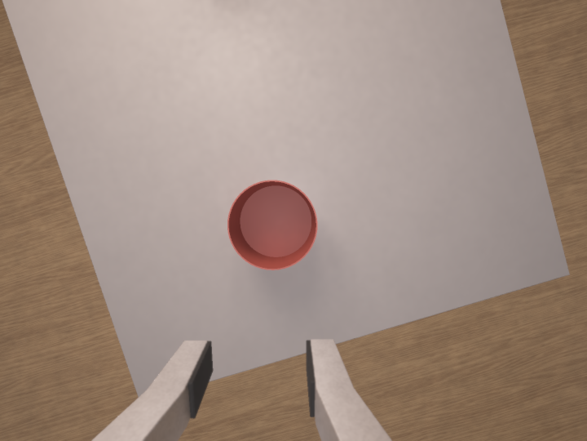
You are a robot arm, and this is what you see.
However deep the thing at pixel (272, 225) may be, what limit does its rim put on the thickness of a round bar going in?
11.1 cm.
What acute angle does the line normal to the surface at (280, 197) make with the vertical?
0 deg.
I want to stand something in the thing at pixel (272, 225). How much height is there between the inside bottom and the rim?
8.0 cm.
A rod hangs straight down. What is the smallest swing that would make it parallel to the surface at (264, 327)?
90 deg.
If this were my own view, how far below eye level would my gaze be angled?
87 deg.
